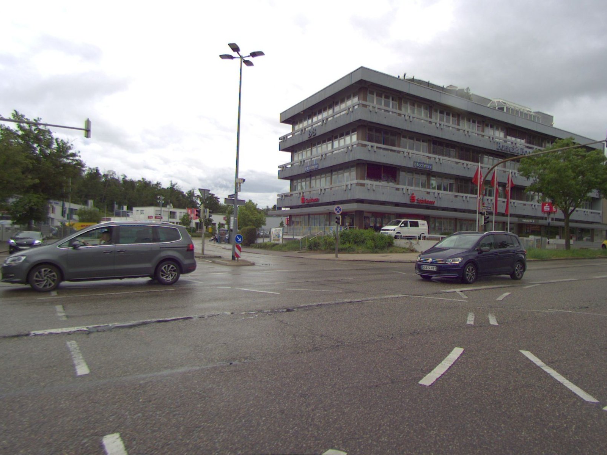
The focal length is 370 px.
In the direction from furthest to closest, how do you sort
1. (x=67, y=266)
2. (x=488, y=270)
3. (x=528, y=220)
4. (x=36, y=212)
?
(x=528, y=220) > (x=36, y=212) > (x=488, y=270) > (x=67, y=266)

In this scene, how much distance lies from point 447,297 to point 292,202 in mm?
40757

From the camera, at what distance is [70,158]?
44359mm

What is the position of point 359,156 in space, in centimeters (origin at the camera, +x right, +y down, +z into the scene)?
(560, -690, 3791)

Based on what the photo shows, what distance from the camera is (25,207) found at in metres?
40.4

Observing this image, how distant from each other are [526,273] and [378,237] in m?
17.2

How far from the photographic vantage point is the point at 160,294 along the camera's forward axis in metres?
10.3

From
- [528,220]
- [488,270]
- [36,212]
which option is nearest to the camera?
[488,270]

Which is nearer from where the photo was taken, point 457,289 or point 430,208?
point 457,289

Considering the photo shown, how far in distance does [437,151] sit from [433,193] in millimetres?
5550

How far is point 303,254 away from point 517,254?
50.4 ft

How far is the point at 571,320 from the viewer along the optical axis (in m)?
6.51

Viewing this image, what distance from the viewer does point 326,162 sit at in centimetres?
4248

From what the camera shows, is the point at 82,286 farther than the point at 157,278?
No

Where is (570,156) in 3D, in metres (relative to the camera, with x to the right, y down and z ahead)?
(22.31, -5.72, 32.04)

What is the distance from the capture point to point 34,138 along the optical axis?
39.8m

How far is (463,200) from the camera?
152ft

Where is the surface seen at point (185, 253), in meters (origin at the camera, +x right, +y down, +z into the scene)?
(-3.42, 0.73, 10.70)

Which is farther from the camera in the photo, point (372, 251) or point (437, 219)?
point (437, 219)

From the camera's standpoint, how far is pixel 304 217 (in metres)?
49.7

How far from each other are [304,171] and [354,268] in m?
34.4

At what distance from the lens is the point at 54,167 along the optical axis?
40811 millimetres

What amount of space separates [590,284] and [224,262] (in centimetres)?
1381
